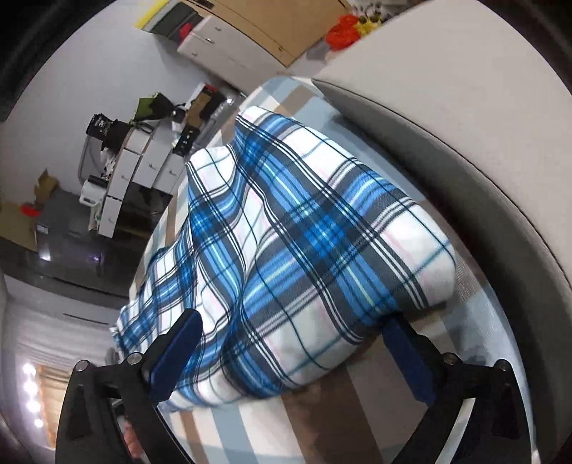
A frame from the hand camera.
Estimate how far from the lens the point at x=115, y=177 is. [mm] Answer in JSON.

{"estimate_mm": 1024}

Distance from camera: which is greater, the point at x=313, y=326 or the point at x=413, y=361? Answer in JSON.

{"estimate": "point at x=313, y=326"}

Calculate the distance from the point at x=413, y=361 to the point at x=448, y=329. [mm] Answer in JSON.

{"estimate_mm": 36}

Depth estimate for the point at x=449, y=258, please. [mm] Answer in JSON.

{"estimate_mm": 77}

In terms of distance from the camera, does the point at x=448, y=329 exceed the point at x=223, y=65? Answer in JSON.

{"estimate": false}

